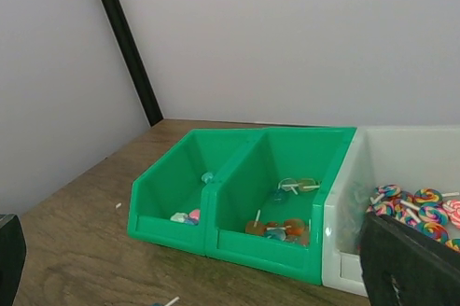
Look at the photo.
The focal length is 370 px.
<question>What is the current distance between the fingertips and the white bin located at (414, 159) in inches?</question>
<answer>15.0 in.</answer>
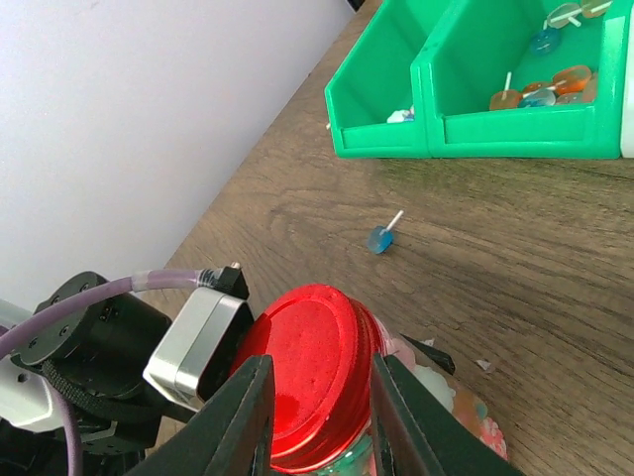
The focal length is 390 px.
<question>What is the current distance between the fingertips and the blue lollipop located at (381, 237) in inches?</question>
<answer>8.9 in.</answer>
